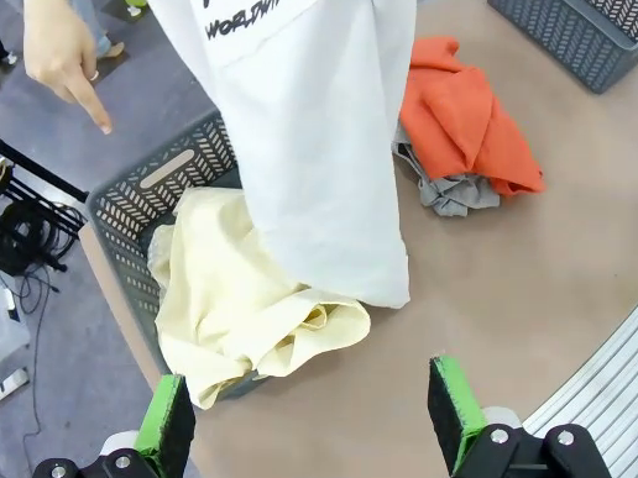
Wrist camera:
i need the depth for the surface at (x=93, y=347) ~1.48 m
I'd like the distance from the camera to the surface at (x=1, y=283). ~1.47 m
What's the distance from my viewpoint to the surface at (x=61, y=141)? ~1.85 m
distance from camera to the surface at (x=171, y=444)? ~0.11 m
Camera distance of the surface at (x=552, y=474)? ~0.09 m
From where the camera is, is the surface at (x=596, y=140) the more distant one compared to the surface at (x=84, y=363)? no
